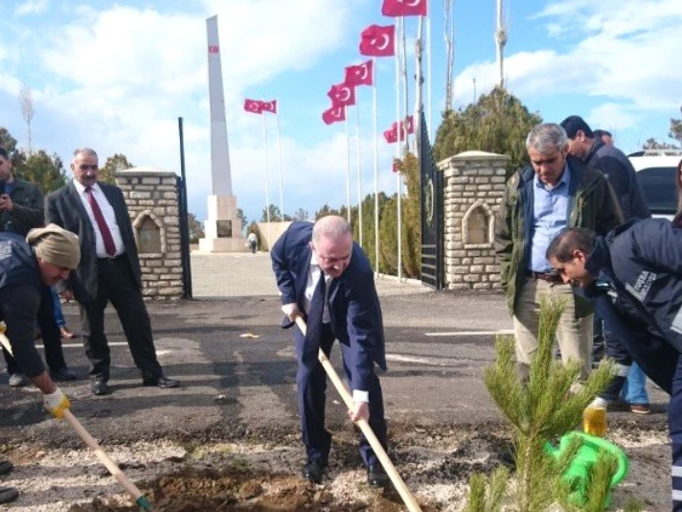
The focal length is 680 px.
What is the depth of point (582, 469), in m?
2.60
